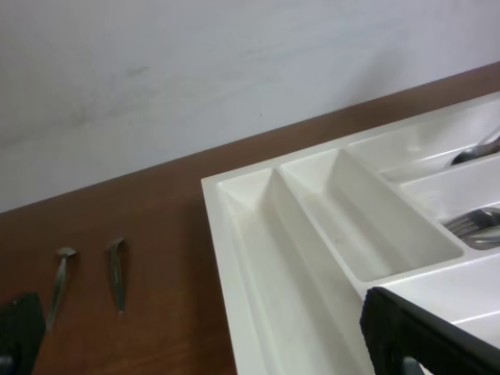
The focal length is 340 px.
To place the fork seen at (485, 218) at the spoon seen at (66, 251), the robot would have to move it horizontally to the left in the image.
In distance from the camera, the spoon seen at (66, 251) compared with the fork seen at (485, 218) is farther.
